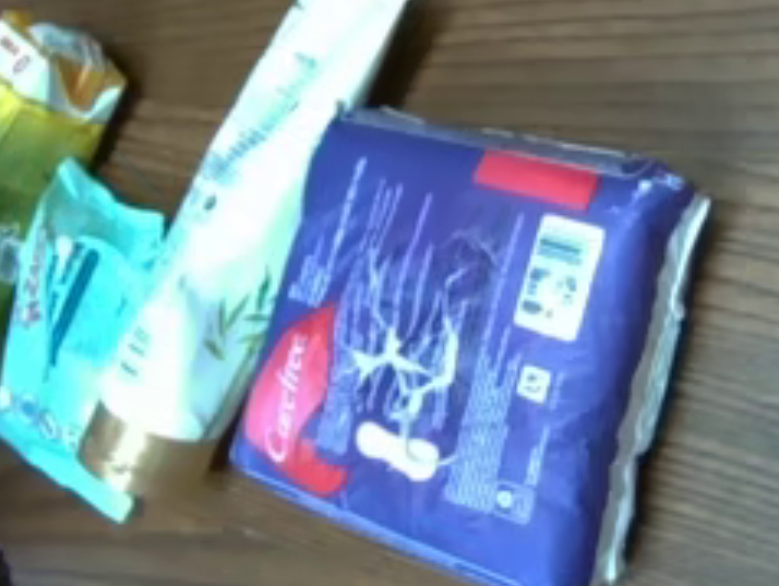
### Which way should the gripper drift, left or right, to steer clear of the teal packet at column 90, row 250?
right

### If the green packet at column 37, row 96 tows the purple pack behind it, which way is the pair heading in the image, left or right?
left

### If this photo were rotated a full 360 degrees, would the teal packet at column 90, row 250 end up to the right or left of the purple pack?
left

